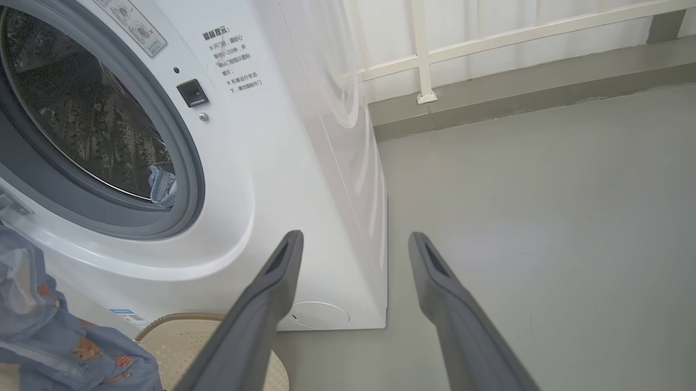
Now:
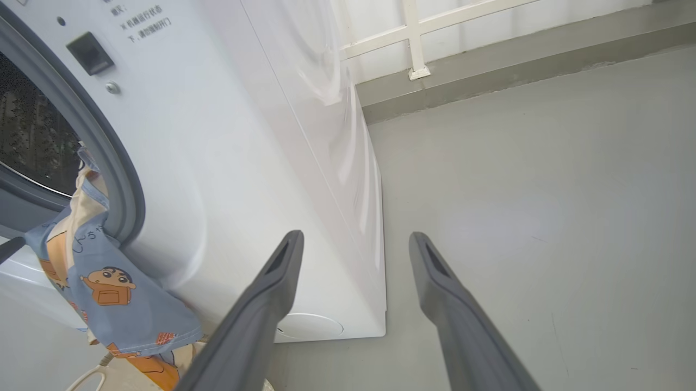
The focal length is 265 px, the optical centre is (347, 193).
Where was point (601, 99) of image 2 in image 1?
[592, 131]
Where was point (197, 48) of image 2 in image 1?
[275, 100]
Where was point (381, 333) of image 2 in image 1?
[383, 326]
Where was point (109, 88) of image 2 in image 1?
[201, 117]
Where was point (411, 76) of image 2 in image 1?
[419, 100]
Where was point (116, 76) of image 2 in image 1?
[208, 109]
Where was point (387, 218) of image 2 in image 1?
[392, 228]
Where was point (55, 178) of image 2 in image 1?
[112, 176]
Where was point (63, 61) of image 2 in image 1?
[171, 97]
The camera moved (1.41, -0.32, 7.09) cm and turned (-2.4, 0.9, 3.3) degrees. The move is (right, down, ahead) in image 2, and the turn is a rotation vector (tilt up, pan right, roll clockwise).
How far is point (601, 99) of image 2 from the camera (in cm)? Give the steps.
In image 1: (592, 131)
Lens distortion: too large to triangulate
Estimated depth ≈ 63.8 cm
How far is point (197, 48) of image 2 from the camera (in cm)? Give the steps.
In image 1: (275, 100)
Lens distortion: small
Corrected for the turn = (275, 100) rotated by (2.4, -0.9, -3.3) degrees = (264, 91)
Disparity in x = 264 - 197 = 67 px
Pixels from centre = 264 - 347 = -83 px
Depth = (focal length · move right - pixels from centre · move ahead) / disparity = (265 · 1.41 - (-83) · 7.09) / 67 = (373.65 - (-588.47)) / 67 = 962.12 / 67 = 14.4 cm
